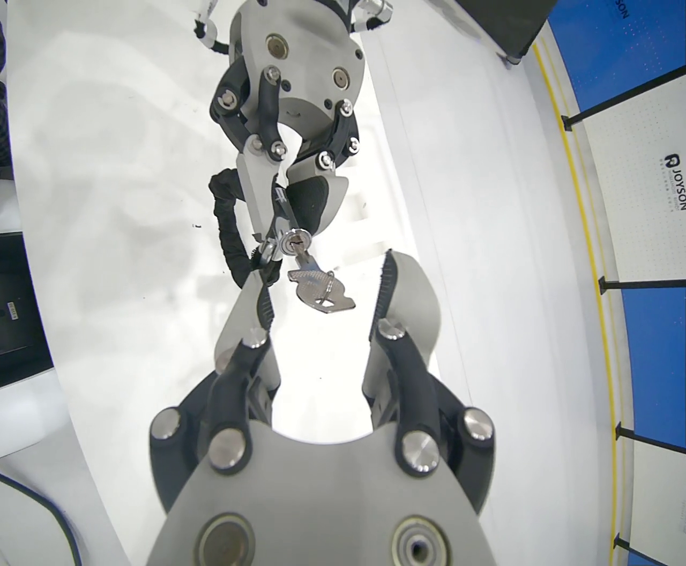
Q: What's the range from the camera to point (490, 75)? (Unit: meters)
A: 1.67
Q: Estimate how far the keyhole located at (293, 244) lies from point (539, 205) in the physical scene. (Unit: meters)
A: 2.31
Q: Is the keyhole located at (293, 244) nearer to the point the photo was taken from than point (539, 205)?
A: yes
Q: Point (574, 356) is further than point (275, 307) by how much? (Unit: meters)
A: 1.45
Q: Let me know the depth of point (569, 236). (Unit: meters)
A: 1.94
